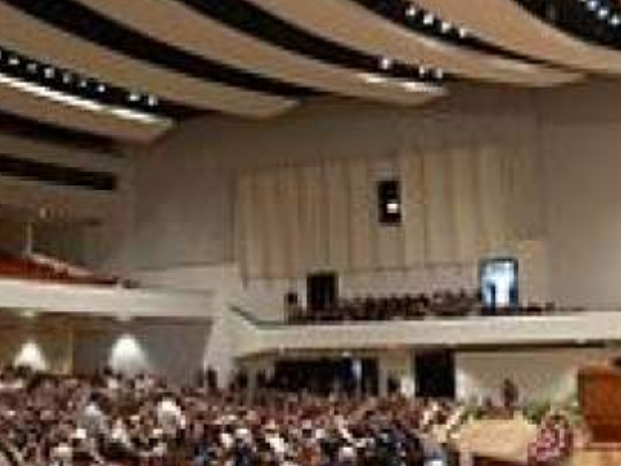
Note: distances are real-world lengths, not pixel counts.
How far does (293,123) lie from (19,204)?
20.3 feet

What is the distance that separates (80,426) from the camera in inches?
594

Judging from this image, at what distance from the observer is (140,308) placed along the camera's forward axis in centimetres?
2975

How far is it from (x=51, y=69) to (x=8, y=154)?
13.5 ft

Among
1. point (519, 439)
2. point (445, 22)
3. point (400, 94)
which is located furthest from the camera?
point (400, 94)

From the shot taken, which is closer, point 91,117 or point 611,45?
point 611,45

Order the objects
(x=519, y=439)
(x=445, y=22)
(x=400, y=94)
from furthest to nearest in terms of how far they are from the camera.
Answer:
(x=400, y=94) → (x=445, y=22) → (x=519, y=439)

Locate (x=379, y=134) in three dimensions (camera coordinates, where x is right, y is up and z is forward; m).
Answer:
(1.44, 2.07, 30.37)

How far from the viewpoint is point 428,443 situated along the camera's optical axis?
13.2 meters

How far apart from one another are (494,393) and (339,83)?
6627 millimetres

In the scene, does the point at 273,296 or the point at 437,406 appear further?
the point at 273,296

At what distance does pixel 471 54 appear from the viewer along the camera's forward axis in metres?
23.6

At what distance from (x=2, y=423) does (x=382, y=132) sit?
56.2ft

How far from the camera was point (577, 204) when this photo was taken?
28.2m

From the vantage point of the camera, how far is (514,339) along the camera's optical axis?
27.0 m

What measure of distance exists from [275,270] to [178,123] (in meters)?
4.33

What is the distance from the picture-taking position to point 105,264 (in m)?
33.1

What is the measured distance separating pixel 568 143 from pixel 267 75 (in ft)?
20.9

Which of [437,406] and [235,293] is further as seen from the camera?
[235,293]

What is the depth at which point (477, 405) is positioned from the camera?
2461 cm

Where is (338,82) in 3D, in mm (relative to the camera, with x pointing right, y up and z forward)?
(498, 2744, 26228)

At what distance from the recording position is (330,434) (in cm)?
1396

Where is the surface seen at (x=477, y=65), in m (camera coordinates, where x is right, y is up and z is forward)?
(2.79, 2.82, 24.40)
